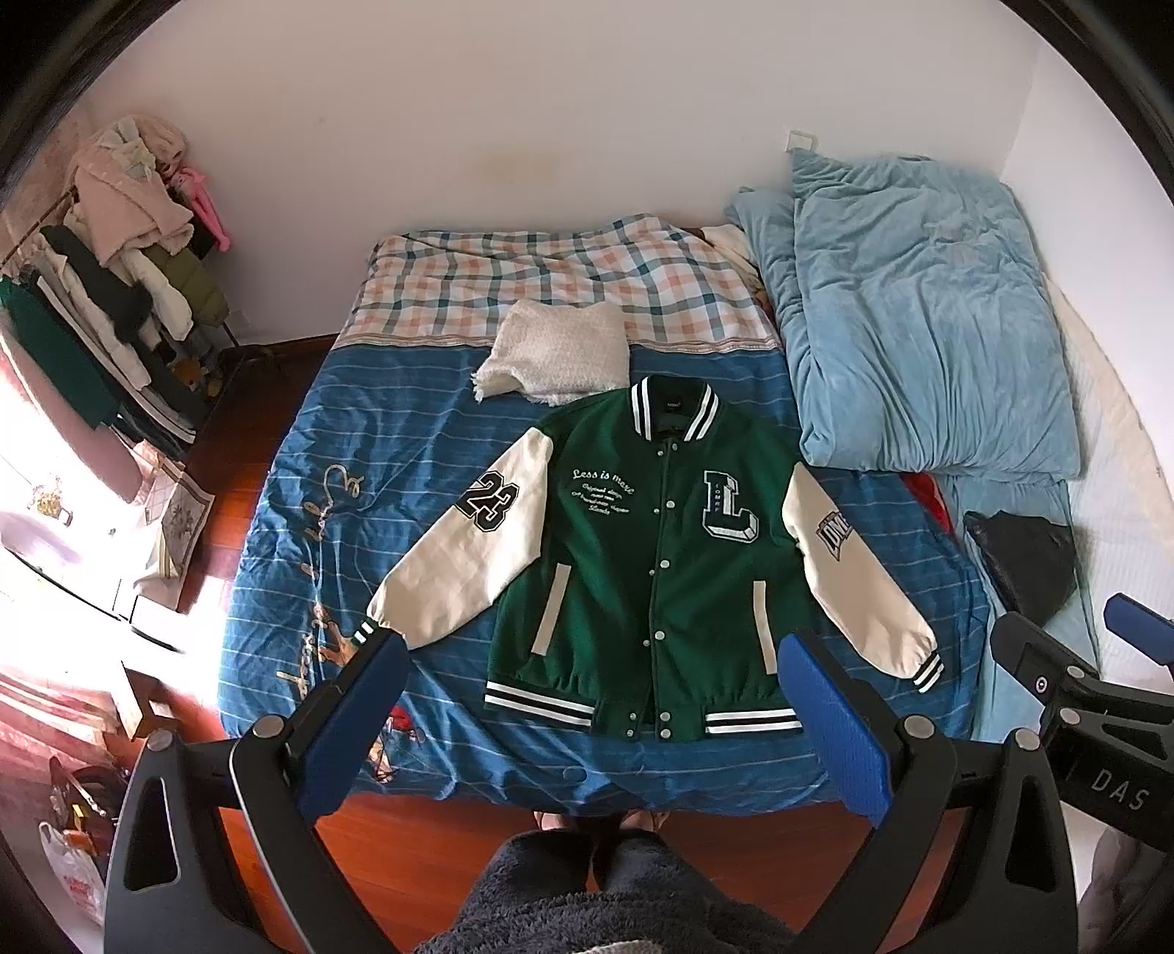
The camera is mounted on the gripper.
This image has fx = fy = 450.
Edge to edge, how wide is the folded white knit @ x=557, y=360? Reply in plain English.
It's about 30.7 cm across.

how far apart the blue striped bedcover @ x=382, y=470 and the green varsity jacket @ x=652, y=557
Reply in plain English.
roughly 56.6 cm

Distance of the folded white knit @ x=557, y=360 relative to the light blue duvet @ x=916, y=330? Reply in plain English.
That's roughly 83.6 cm.

